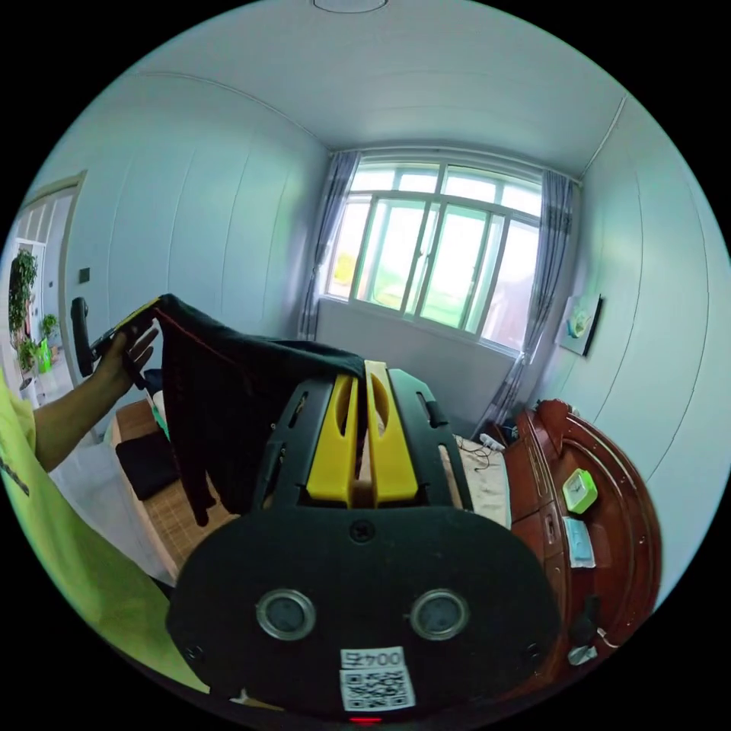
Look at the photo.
1. Which is at a greater distance from the camera, the spot at pixel (474, 295) or the spot at pixel (359, 257)?
The spot at pixel (359, 257)
2. Which is at a greater distance from the camera, the spot at pixel (384, 331) or the spot at pixel (486, 314)?
The spot at pixel (384, 331)
3. Which is at a greater distance from the camera, the spot at pixel (297, 250) or the spot at pixel (316, 487)?
The spot at pixel (297, 250)
4. How much distance separates the camera from the spot at pixel (522, 359)?
1.46 m
5. How much is the distance from the spot at pixel (486, 314) to the spot at pixel (316, 487)?
1.93 m
6. Give the 3D distance separating the spot at pixel (384, 331) and the spot at pixel (359, 257).
0.83 m
